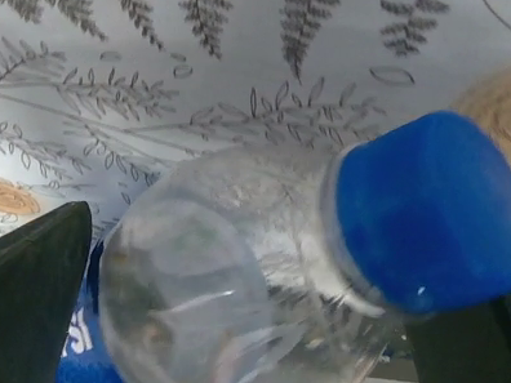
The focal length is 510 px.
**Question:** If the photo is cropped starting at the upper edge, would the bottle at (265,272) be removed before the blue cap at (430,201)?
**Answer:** No

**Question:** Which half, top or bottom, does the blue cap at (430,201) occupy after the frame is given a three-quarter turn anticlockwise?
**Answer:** Bottom

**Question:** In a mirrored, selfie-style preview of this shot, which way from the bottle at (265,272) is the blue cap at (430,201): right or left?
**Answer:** Left

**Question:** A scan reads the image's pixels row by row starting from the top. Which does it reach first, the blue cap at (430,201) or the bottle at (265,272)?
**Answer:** The blue cap

